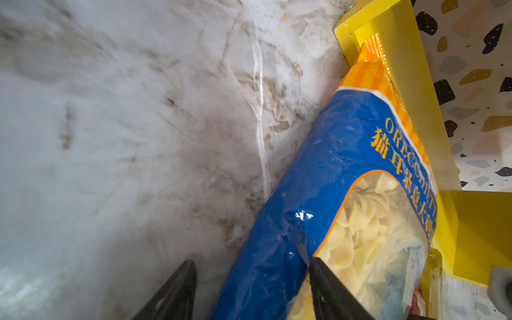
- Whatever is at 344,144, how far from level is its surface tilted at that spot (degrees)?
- 36 deg.
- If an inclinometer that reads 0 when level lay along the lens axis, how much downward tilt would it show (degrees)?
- 56 deg.
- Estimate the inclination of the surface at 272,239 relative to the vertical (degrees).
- 32 deg.
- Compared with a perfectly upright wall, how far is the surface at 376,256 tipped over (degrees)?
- 81 deg.
